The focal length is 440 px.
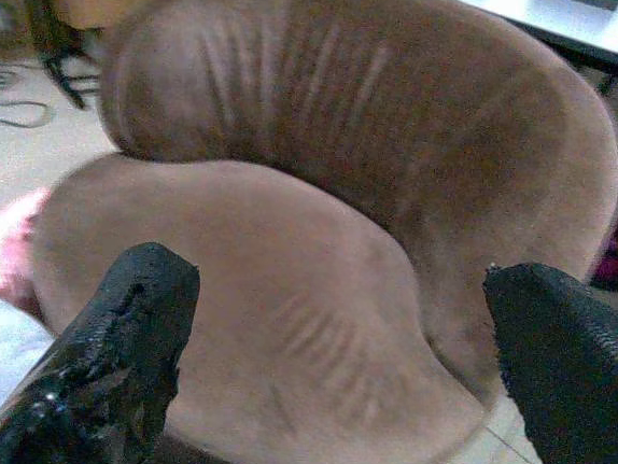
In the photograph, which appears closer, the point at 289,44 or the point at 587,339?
the point at 587,339

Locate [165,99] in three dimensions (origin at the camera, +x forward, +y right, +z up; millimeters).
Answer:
(783, -260, 239)

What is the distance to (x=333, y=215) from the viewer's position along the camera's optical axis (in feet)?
2.56

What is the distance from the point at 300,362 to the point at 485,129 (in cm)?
41.2

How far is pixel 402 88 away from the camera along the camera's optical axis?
0.72m

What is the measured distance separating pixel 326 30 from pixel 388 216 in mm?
349

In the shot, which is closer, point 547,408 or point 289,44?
point 547,408

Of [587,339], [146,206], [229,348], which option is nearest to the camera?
[587,339]

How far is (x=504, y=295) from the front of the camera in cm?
9.8

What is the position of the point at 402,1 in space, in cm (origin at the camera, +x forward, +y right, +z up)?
(73.9, 15.8, 39.2)

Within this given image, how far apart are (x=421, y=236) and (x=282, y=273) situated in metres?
0.23

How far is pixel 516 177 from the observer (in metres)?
0.54

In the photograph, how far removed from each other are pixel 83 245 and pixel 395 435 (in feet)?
1.57

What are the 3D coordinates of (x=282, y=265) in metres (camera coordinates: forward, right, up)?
(0.632, -0.039, -0.049)

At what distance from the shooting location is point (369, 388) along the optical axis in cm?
51.7

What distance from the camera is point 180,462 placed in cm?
46.4

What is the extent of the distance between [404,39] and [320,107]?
181 millimetres

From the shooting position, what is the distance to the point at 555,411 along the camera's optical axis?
78 mm

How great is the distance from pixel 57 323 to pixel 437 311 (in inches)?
19.15

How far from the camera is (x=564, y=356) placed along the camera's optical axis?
0.250 ft

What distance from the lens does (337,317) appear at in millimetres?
583

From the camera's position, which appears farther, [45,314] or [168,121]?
[168,121]

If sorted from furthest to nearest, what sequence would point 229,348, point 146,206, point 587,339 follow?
1. point 146,206
2. point 229,348
3. point 587,339
